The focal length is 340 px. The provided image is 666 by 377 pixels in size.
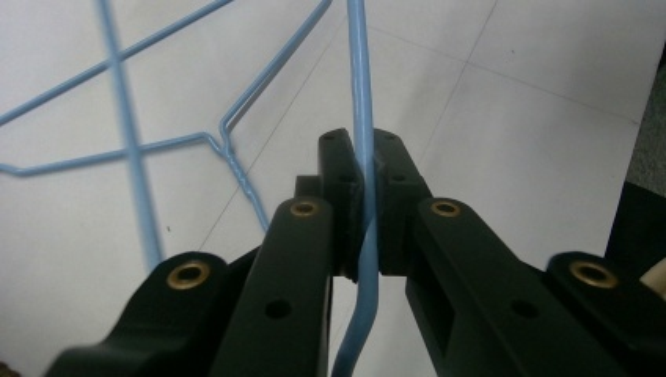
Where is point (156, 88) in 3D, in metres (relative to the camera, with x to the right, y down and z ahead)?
(-0.125, -0.071, 0.240)

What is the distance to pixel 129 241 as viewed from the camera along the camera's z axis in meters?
0.204

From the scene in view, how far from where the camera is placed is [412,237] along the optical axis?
85 mm

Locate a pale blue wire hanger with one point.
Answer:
[362,118]

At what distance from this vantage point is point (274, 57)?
0.790 ft

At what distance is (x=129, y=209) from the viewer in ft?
0.692

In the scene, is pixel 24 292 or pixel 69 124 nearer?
pixel 24 292

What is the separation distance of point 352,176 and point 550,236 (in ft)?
0.496

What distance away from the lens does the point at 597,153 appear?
19.9 cm

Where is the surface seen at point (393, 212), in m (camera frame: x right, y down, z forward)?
(0.015, 0.006, 0.088)

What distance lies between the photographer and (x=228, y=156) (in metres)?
0.216

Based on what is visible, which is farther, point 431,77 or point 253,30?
point 253,30

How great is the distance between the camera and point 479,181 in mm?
199

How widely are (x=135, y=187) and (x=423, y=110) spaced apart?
189mm

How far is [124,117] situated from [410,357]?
23.6 cm

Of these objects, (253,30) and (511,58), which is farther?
(253,30)

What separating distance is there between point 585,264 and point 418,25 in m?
0.218

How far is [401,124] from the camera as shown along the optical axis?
0.215 metres
